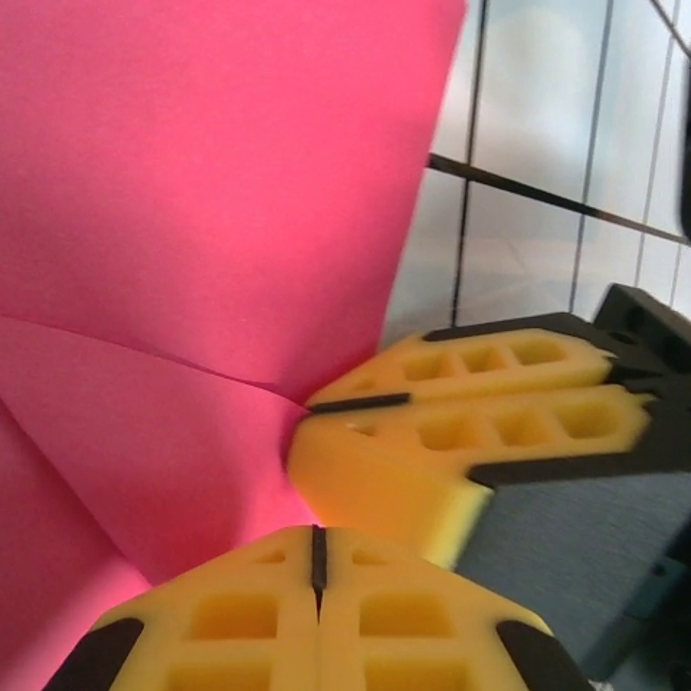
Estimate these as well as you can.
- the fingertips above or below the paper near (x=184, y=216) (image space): Below.
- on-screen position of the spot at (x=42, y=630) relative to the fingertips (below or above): Below.
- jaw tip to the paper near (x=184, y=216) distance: 61 mm.
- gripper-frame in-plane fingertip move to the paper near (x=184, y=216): Left by 23 mm, then up by 50 mm.
